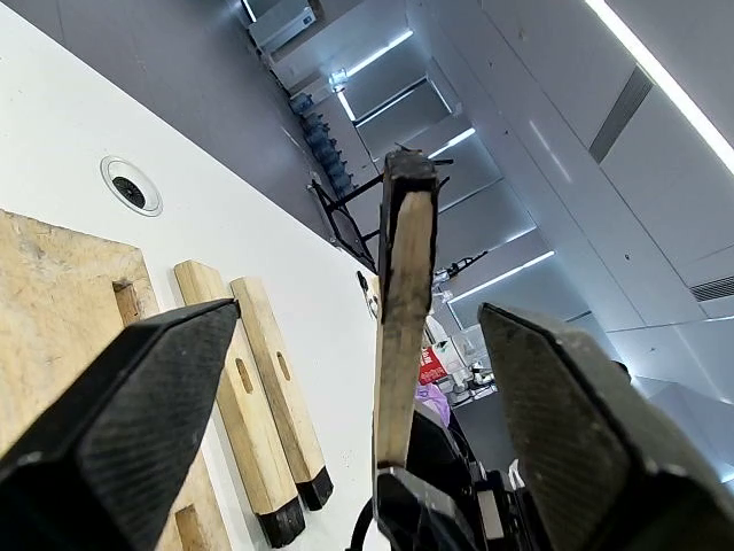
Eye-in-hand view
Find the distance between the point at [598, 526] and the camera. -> 2.0 inches
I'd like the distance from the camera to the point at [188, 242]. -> 13.6 inches
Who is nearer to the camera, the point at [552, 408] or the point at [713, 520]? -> the point at [713, 520]
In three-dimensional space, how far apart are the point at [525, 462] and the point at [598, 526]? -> 0.9 inches
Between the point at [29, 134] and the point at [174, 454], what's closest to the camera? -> the point at [174, 454]
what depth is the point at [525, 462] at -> 2.9 inches
